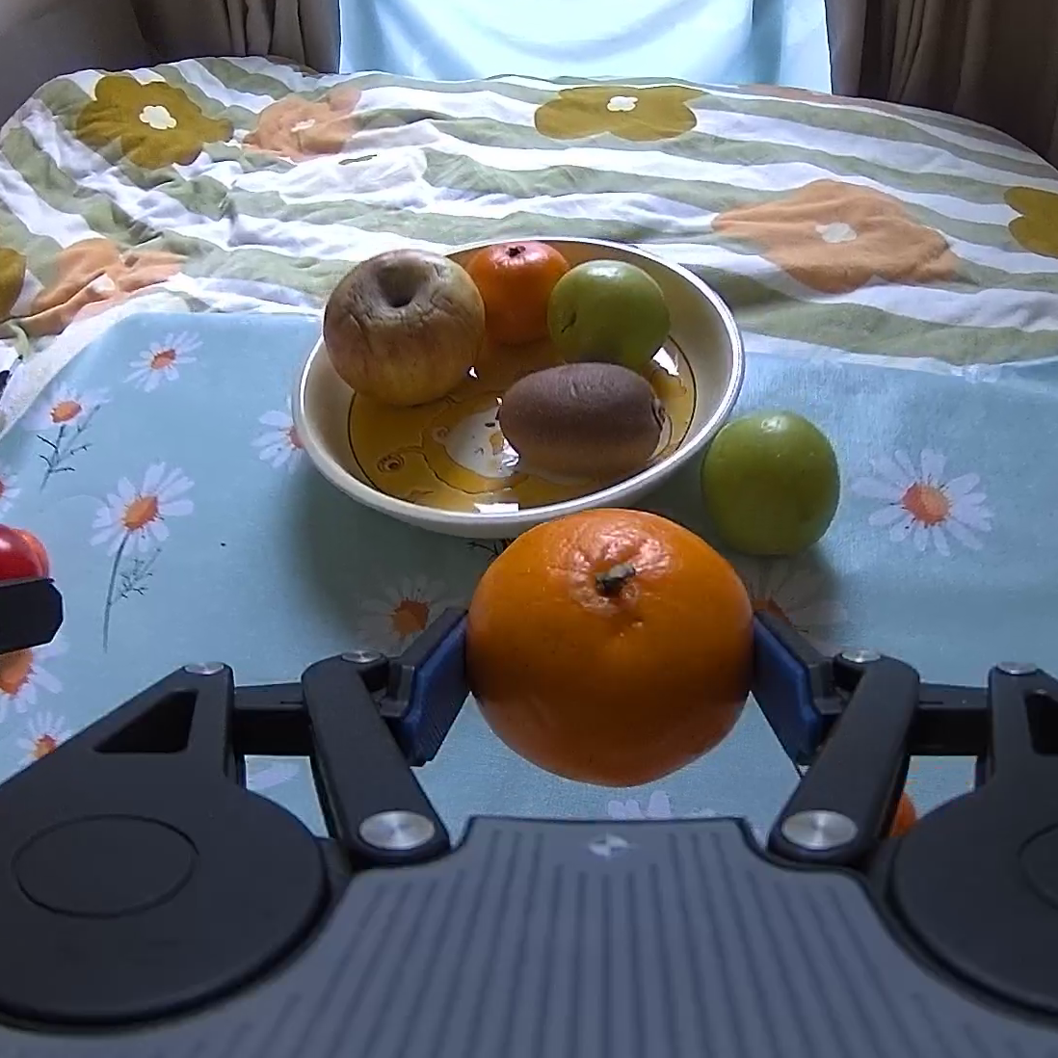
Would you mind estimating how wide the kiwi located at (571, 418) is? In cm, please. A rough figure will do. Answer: about 5 centimetres
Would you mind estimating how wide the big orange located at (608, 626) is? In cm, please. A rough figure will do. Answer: about 5 centimetres
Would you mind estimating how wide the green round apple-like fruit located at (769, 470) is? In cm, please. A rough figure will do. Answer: about 5 centimetres
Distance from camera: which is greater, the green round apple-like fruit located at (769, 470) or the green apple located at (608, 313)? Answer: the green apple
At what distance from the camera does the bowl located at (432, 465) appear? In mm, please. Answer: about 305 millimetres
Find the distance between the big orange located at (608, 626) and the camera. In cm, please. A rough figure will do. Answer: about 11 centimetres
